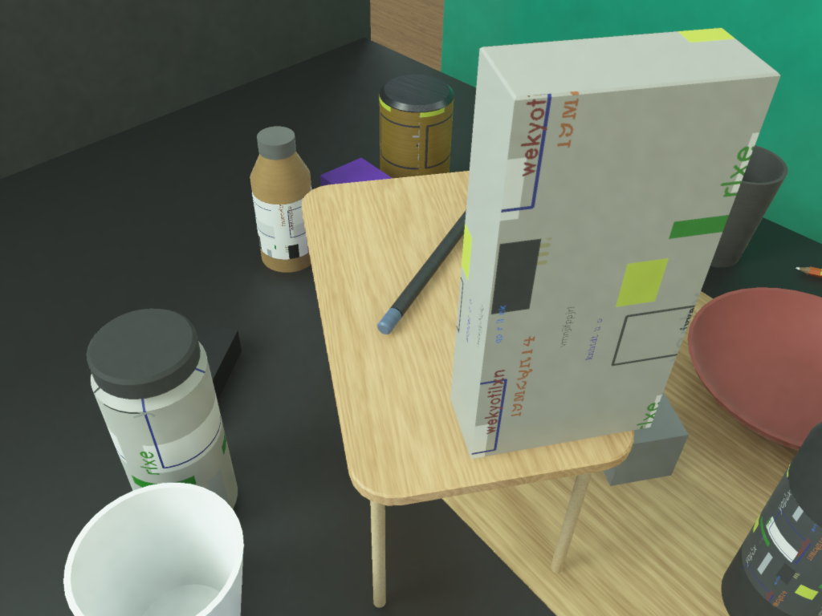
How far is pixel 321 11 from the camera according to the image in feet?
3.17

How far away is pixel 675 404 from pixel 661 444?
0.09 metres

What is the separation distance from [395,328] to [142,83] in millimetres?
569

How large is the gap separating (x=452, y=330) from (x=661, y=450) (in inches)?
7.23

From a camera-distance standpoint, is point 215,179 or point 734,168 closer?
point 734,168

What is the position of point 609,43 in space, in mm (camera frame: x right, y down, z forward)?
(67, -90, 259)

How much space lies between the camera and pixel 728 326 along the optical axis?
0.61m

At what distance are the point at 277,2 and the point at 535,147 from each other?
76.4cm

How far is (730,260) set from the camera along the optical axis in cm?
68.6

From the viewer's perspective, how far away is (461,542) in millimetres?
485

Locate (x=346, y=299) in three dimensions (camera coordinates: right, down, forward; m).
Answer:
(-0.037, -0.005, 0.432)

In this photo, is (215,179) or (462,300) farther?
(215,179)

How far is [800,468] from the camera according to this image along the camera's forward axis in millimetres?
373

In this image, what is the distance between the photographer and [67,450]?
1.743 feet

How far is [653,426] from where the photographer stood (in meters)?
0.50

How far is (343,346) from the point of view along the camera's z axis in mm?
405

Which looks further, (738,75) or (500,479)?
(500,479)
